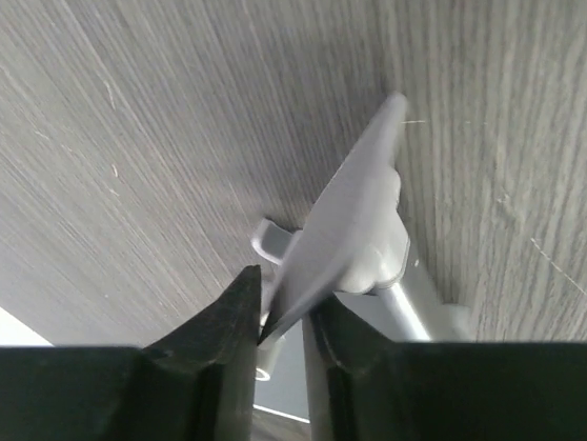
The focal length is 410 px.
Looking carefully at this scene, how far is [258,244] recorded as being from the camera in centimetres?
18.7

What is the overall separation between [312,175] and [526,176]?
71mm

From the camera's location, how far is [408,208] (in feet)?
0.50

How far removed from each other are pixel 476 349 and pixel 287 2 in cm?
10.6

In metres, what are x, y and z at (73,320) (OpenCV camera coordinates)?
(-0.239, 0.108, 0.437)

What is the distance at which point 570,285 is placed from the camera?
0.15 m

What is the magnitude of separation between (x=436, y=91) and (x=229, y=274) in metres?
0.16

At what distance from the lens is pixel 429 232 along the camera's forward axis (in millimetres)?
158

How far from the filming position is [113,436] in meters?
0.03

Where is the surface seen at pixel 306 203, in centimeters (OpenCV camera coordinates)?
(0.5, -0.7, 17.0)

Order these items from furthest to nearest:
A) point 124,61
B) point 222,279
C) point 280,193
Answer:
point 222,279, point 280,193, point 124,61

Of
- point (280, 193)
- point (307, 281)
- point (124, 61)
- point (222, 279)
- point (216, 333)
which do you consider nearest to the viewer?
point (216, 333)

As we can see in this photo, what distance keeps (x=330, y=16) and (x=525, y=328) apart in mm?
156

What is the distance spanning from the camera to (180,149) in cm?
17.1

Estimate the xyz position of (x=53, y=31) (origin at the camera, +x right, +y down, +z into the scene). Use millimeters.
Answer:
(-86, -68, 146)

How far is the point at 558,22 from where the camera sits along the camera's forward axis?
95 millimetres

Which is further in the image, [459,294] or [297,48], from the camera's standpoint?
[459,294]

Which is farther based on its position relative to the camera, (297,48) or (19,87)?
(19,87)

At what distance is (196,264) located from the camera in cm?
24.3

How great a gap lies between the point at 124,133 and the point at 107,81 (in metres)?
0.03

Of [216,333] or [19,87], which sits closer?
[216,333]

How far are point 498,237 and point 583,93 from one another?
58 millimetres

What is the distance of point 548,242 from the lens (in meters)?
0.14
